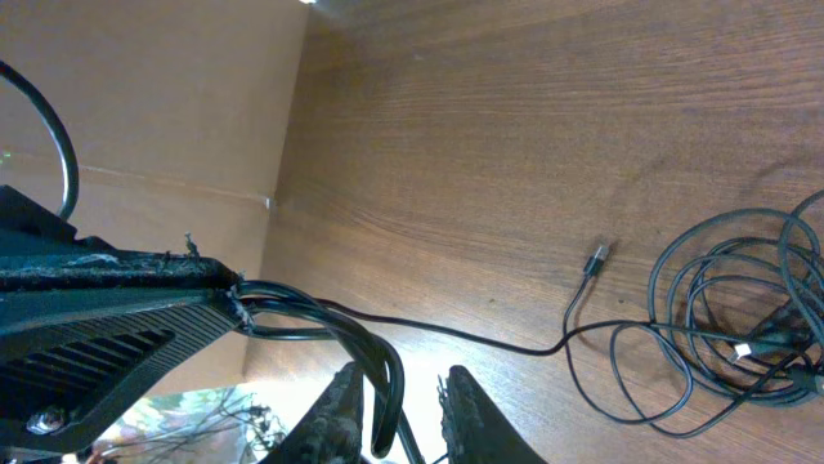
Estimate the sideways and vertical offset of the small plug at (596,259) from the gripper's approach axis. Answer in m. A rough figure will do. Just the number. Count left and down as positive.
[-0.17, 0.11]
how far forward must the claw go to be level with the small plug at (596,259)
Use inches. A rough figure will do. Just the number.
10
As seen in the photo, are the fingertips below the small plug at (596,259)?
yes
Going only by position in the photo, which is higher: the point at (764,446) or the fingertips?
the fingertips
